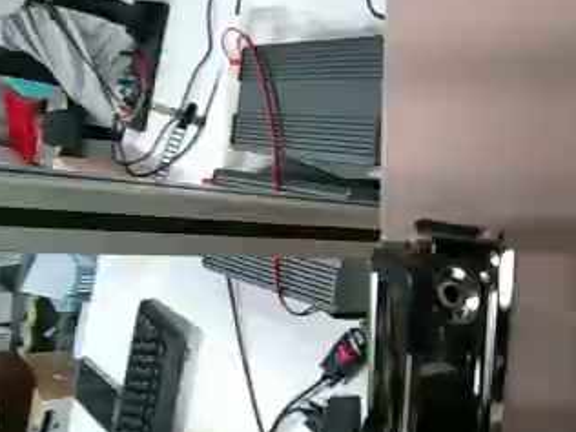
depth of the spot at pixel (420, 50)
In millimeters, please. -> ~120 millimeters
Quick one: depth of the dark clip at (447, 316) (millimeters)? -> ~114 millimeters
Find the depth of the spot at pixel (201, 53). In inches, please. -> ~39.9 inches
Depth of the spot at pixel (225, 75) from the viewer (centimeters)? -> ~93.7 centimeters
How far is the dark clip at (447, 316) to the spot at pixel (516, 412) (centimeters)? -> ~2.2 centimeters
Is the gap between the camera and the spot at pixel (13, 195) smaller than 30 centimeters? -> No
